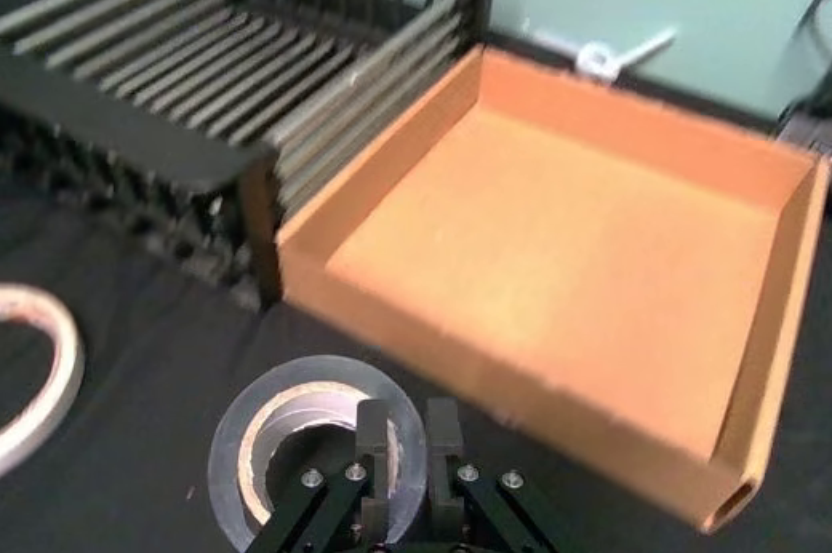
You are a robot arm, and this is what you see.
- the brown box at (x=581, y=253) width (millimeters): 202
